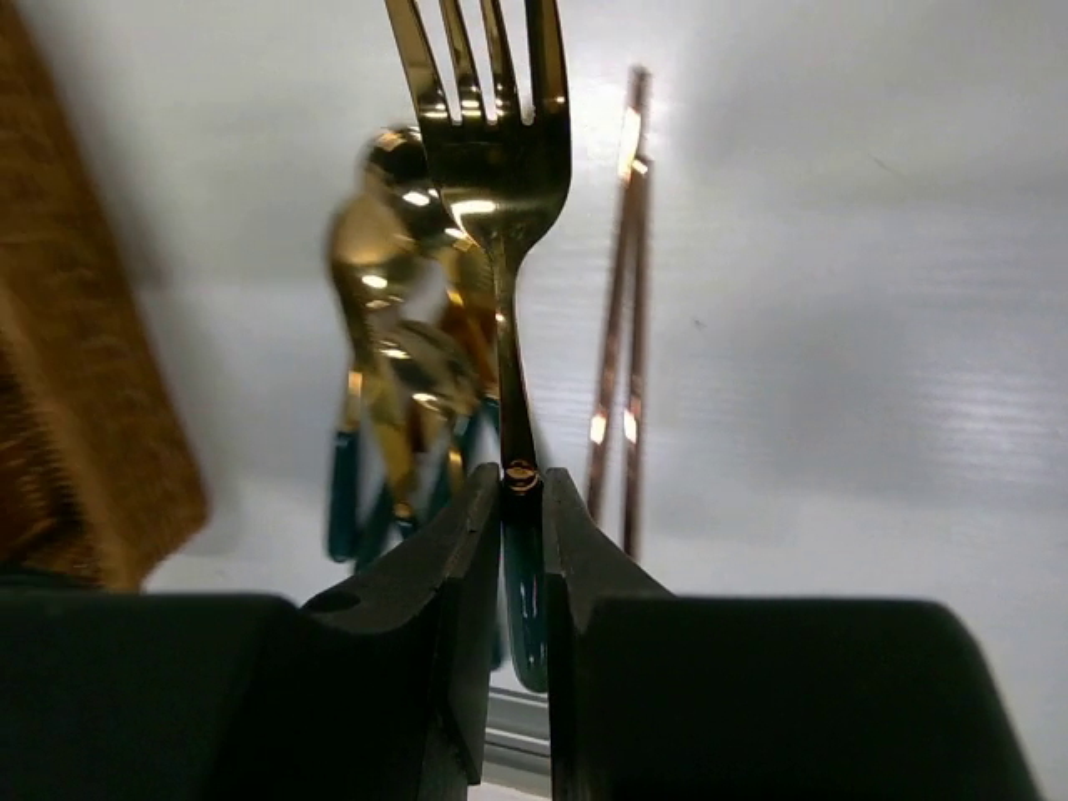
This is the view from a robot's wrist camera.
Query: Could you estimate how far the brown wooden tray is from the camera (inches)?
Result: 11.0 inches.
